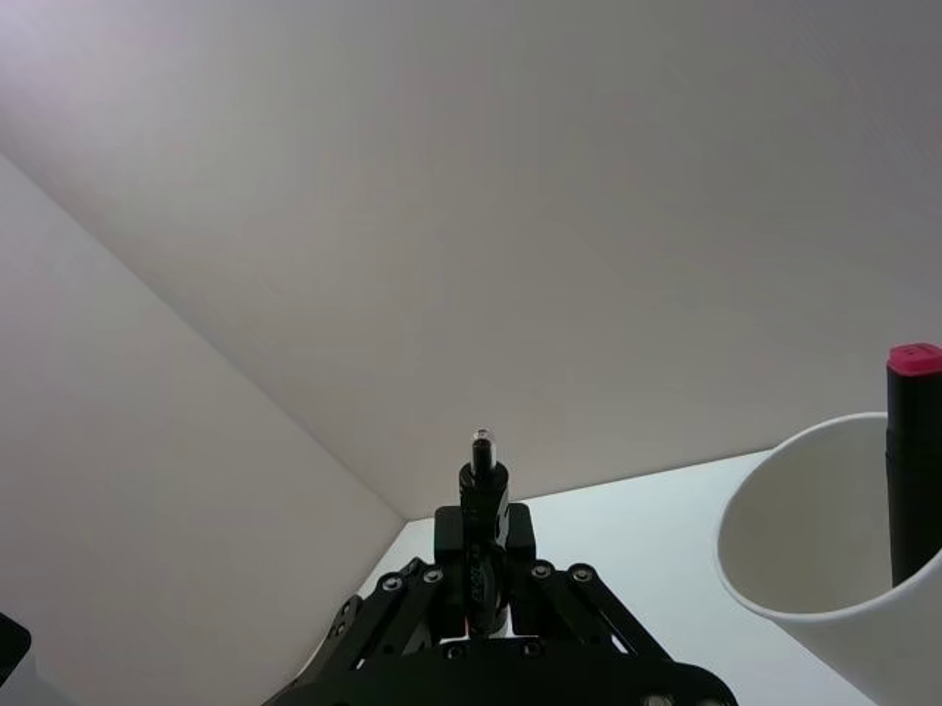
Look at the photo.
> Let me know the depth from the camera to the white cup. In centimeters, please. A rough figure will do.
It's roughly 23 centimetres from the lens.
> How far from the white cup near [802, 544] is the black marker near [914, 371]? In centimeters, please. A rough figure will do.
About 10 centimetres, straight-line.
